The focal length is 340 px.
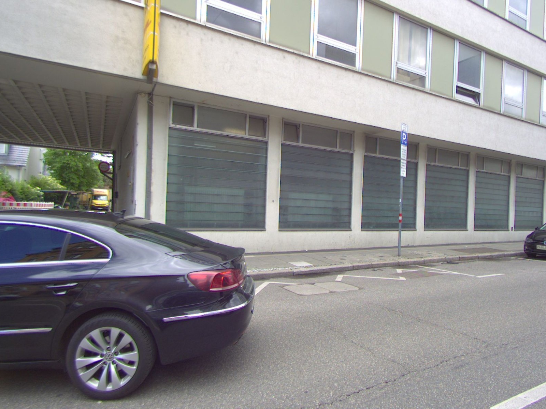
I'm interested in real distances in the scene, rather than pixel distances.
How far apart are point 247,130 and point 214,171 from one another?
163cm

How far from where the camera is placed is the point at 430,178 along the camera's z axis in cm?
1395

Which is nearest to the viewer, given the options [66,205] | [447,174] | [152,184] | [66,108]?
[152,184]

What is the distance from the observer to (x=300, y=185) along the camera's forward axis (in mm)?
10911

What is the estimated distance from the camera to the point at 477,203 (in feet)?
51.3

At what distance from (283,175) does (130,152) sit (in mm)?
4450

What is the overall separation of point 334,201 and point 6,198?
26939 mm

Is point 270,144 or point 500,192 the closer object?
point 270,144

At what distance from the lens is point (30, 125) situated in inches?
549

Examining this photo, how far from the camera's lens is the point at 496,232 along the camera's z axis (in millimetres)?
16107

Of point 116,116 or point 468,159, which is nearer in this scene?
point 116,116

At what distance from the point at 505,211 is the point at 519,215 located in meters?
1.44

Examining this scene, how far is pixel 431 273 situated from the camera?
317 inches

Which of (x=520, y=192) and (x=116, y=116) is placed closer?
(x=116, y=116)

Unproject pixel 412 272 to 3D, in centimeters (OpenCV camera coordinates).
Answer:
(344, 161, 814)

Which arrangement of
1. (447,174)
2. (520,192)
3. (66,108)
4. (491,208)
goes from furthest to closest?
(520,192) > (491,208) > (447,174) > (66,108)

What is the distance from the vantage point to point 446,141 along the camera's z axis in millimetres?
13493

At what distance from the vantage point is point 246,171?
33.1 ft

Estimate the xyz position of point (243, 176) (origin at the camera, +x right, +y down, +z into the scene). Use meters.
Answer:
(-0.85, -0.81, 10.01)

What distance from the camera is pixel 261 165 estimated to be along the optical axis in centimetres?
1040

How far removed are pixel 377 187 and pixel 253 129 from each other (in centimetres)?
534

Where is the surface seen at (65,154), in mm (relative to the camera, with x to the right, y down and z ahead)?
(-23838, -5483, 39521)

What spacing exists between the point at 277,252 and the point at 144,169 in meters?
4.19
